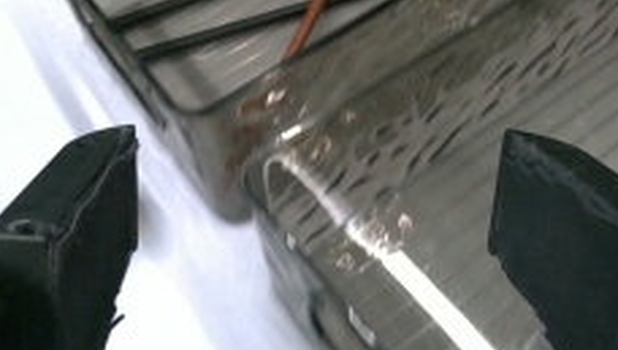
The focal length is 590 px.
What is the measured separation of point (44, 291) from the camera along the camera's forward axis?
6.5cm

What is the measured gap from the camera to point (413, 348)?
0.697ft

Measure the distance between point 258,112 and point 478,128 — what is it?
11.0 centimetres

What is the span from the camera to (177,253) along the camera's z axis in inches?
9.30

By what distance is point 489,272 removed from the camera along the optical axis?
0.738 feet

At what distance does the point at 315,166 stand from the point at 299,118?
27 millimetres

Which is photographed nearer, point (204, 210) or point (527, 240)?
point (527, 240)

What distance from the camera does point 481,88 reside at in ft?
0.747

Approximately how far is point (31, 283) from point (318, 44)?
0.139 m

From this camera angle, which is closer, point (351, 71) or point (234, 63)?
point (351, 71)

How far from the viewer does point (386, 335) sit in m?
0.215

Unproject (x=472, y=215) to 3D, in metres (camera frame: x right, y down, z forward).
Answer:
(0.063, 0.015, 0.237)

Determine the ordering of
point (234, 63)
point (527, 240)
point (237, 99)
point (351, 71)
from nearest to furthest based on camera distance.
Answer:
point (527, 240)
point (237, 99)
point (351, 71)
point (234, 63)

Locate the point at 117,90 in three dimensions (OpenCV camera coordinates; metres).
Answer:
(-0.095, -0.042, 0.283)

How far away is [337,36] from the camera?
0.190 meters

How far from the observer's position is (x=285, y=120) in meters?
0.203

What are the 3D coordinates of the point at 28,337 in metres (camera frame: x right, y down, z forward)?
(-0.032, 0.019, 0.067)

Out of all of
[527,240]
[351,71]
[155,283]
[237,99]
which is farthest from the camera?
[155,283]

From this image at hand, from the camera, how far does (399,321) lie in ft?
0.714

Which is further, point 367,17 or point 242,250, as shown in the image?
point 242,250

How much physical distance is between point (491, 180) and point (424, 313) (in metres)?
0.063

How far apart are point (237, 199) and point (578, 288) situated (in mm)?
159

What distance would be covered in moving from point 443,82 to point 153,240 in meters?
0.129
